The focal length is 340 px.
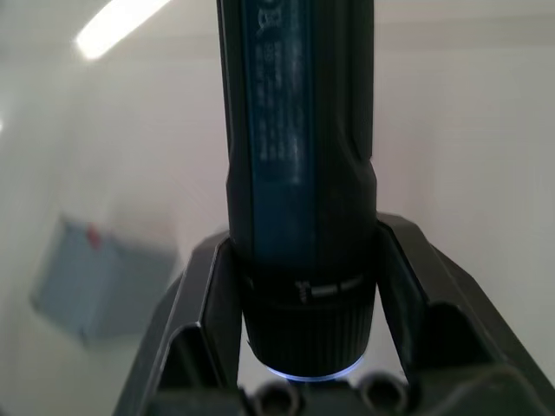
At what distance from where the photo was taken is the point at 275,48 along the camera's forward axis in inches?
2.43

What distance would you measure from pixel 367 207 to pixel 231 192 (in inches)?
1.16

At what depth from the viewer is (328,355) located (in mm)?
81

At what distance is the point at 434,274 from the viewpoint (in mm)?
63

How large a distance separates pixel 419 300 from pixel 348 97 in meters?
0.040

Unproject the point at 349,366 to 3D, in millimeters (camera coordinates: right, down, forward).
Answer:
(18, 41, 87)

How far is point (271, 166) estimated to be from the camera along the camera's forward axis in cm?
6.7

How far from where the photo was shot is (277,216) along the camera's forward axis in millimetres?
69

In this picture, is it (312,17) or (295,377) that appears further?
(295,377)

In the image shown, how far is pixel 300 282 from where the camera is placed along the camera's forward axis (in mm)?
73

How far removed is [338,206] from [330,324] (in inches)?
1.12

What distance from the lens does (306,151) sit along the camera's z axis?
65mm

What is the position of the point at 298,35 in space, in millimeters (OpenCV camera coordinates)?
(4, -31, 61)

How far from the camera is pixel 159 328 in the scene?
62 millimetres

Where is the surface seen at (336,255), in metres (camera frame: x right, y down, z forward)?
(0.012, 0.010, 0.072)

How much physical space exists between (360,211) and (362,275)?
0.052 ft

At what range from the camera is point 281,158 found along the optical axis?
0.217 feet
